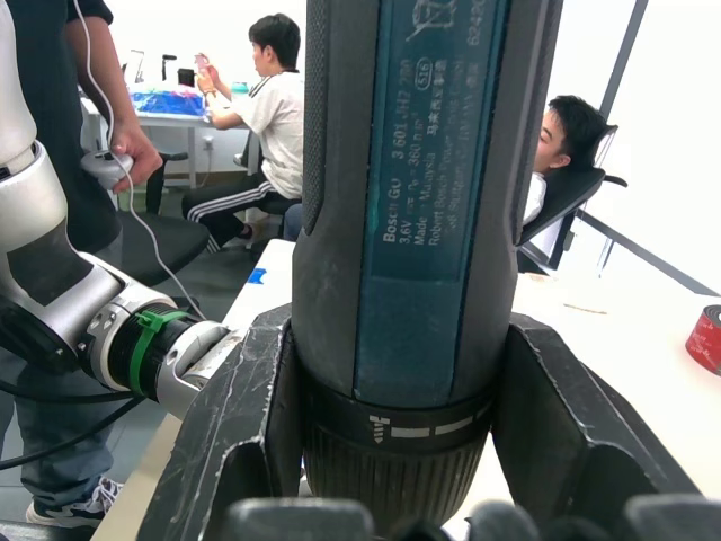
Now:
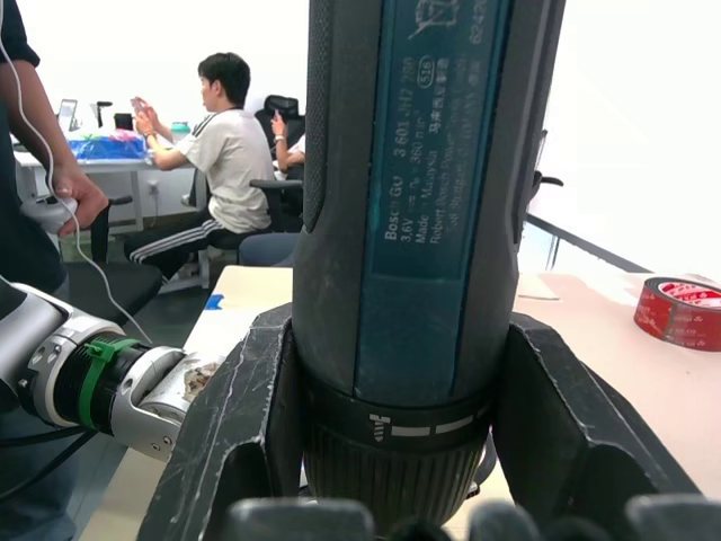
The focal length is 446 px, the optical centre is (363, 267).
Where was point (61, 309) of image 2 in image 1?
[119, 279]
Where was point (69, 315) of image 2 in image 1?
[126, 284]
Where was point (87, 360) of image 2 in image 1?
[138, 329]
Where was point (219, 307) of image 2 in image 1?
[261, 281]
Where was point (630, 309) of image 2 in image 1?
[683, 335]
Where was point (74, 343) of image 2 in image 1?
[128, 312]
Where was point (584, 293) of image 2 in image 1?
[634, 310]
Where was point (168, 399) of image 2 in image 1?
hidden
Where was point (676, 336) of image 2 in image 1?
out of view
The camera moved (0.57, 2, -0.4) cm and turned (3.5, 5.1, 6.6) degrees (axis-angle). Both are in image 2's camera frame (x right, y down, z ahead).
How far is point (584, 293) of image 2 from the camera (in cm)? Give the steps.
In image 1: (634, 310)
Lens distortion: small
Without the rotation = (634, 310) rotated by (-3.5, -5.1, -6.6) degrees = (588, 307)
Disparity in y = 307 - 293 = 14 px
Pixels from centre = 307 - 267 = 40 px
Depth = (focal length · move down - pixels from centre · move ahead) / disparity = (446 · 2 - 40 · (-0.4)) / 14 = (892 - (-16)) / 14 = 908 / 14 = 64.9 cm
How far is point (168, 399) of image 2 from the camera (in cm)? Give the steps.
In image 1: hidden, so can't triangulate
Depth ≈ 24.6 cm
